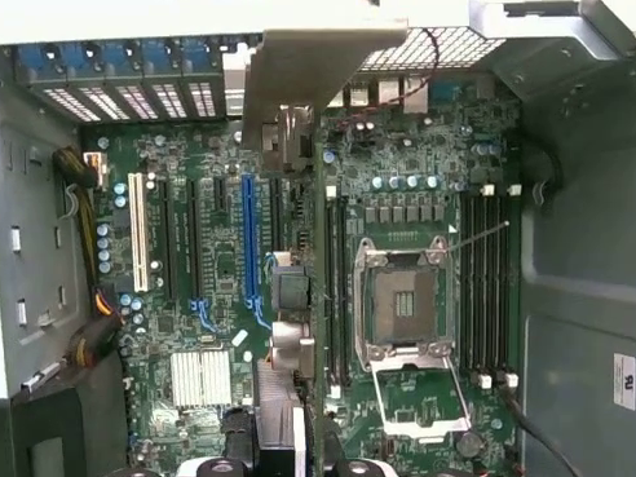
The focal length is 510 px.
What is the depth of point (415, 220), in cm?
38.1
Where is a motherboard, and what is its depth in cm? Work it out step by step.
Pixel: (207, 234)
Endpoints: (107, 291), (518, 279)
Span in the image = √((518 − 107)² + (291 − 279)²) = 411 px
Real span ≈ 31.2 cm
Depth = focal length × real span ÷ span in the image = 510 × 31.2 ÷ 411 = 38.7 cm
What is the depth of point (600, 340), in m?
0.307
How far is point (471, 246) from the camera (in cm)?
38.4
